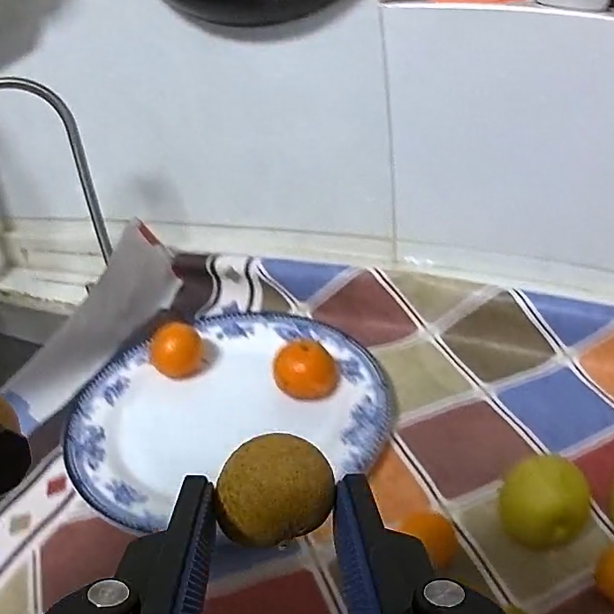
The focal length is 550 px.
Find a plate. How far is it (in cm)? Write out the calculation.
Position in the image: (140, 431)
Edges: (65, 457), (379, 367)
Apparent span = sqrt((379 - 65)^2 + (457 - 367)^2) = 327 px
Physical span: about 22.0 cm
Distance from the camera = focal length * physical span / apparent span = 550 * 22.0 / 327 = 37.0 cm
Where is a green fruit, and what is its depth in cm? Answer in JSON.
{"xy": [542, 499], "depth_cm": 23.0}
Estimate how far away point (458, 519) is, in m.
0.273
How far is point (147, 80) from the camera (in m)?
0.436
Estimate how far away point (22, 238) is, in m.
0.636
